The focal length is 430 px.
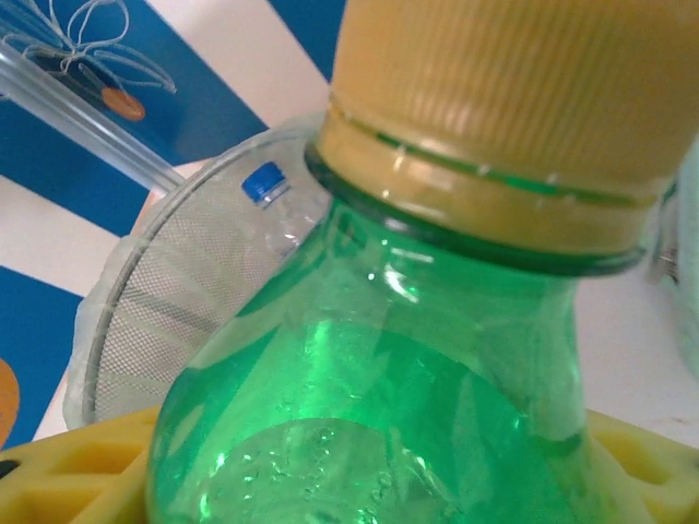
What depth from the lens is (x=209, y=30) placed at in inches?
17.65

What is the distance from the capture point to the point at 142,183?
72.4 cm

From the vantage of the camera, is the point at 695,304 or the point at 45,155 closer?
the point at 695,304

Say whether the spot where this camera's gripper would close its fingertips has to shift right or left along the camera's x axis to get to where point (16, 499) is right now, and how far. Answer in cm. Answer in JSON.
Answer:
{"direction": "left", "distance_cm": 4.4}

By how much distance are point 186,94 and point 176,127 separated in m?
0.08

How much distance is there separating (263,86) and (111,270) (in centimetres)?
28.2

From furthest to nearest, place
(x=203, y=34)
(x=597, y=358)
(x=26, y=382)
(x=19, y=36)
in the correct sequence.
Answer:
1. (x=26, y=382)
2. (x=19, y=36)
3. (x=203, y=34)
4. (x=597, y=358)

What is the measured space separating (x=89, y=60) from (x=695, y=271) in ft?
2.21

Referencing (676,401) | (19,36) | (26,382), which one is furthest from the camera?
(26,382)

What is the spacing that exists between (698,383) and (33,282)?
2.508ft

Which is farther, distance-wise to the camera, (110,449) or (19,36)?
(19,36)

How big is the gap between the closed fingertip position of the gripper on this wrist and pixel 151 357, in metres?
0.30

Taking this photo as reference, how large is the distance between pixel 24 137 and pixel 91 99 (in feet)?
0.33

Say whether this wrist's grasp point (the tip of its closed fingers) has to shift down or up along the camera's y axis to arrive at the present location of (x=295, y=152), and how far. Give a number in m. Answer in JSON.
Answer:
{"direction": "up", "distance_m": 0.114}

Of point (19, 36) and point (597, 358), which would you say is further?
point (19, 36)

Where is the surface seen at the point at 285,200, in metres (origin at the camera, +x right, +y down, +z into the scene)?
(-0.051, -0.051, 0.356)

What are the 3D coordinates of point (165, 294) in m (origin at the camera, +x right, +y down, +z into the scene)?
(-0.154, 0.027, 0.363)

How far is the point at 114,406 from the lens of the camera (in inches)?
11.72

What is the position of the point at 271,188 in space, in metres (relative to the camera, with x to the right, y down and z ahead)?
(-0.059, -0.057, 0.334)

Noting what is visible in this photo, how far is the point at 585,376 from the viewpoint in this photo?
15.41 inches

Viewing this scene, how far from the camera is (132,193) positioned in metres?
0.71

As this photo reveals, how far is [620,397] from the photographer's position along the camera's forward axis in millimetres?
370

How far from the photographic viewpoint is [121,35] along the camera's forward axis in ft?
1.59

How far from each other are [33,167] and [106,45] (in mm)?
214

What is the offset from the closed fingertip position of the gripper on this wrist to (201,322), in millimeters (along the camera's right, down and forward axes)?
(-134, 21, 296)

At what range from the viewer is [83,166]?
64.4cm

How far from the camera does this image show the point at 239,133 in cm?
60.0
